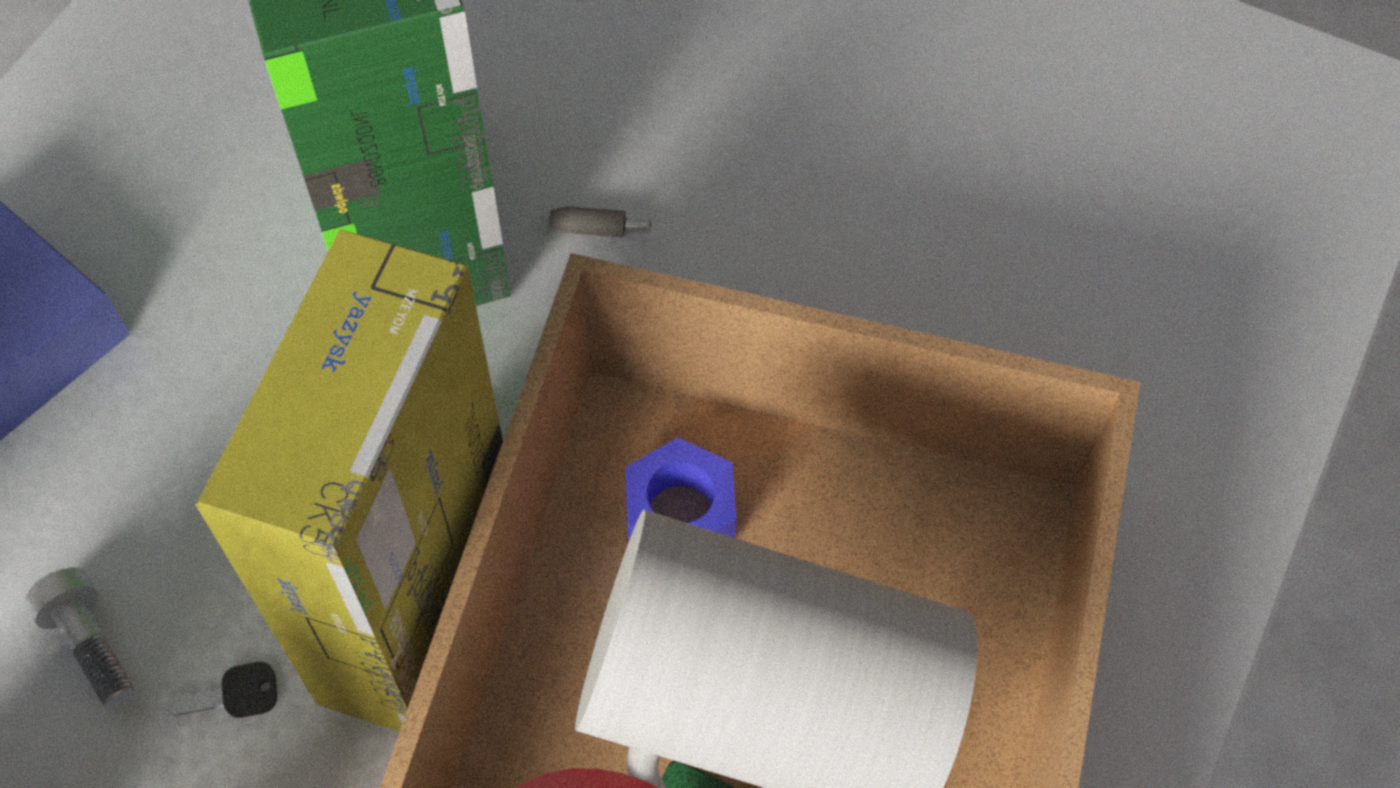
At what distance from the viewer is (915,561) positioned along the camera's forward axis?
60.6cm

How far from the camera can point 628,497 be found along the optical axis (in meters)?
0.594

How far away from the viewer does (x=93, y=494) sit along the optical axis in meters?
0.618

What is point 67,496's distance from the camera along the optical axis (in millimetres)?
617

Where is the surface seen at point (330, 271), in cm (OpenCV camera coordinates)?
(-10.4, -3.4, 46.8)

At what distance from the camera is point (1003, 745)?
1.881 ft

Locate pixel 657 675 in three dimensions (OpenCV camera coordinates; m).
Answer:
(-0.012, 0.078, 0.459)

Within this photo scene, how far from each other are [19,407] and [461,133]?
20.6cm

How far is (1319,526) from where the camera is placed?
1.445 metres

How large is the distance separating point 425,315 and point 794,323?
0.510 feet

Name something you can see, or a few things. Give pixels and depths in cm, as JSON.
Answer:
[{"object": "key", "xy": [233, 693], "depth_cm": 57.9}, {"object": "box", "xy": [388, 125], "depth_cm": 54.8}]

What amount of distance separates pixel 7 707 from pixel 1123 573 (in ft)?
1.308

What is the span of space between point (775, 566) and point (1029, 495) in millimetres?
173

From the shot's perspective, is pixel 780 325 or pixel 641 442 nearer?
pixel 780 325

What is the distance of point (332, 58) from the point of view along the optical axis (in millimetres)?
513

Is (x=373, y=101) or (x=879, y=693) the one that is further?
(x=373, y=101)

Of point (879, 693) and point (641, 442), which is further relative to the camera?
point (641, 442)

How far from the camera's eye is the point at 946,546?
60.9cm
